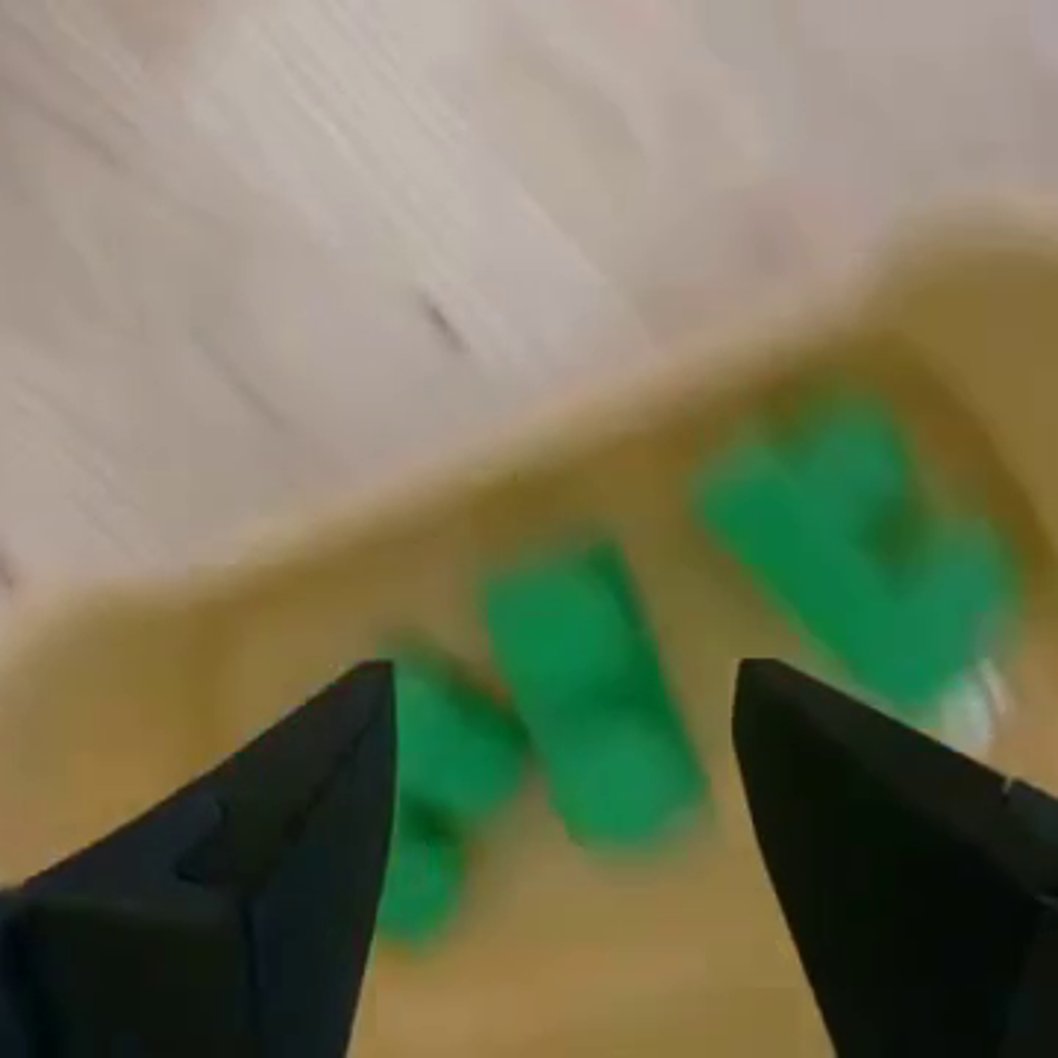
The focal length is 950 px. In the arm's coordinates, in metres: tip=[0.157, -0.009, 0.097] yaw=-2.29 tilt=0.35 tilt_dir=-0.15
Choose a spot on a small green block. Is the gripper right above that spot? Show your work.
Small green block: at (577, 659)
Where the gripper would land: (608, 608)
Offset right in the image: about -0.006 m
Offset up in the image: about -0.010 m
Image right, in the arm's axes = (cos(yaw), sin(yaw)) = (cos(-2.29), sin(-2.29)) = (-0.659, -0.752)
Image up, in the arm's axes = (-sin(yaw), cos(yaw)) = (0.752, -0.659)
Move = offset right * image right + offset up * image up = -0.006 * (-0.659, -0.752) + (-0.010) * (0.752, -0.659) = (-0.004, 0.011) m
New position = tip + move = (0.157, -0.009) + (-0.004, 0.011) = (0.153, 0.002) m
Distance to move = sqrt((-0.004)^2 + 0.011^2) = 0.012 m
Lined up (within 0.02 m)? 0.012 < 0.02, so yes
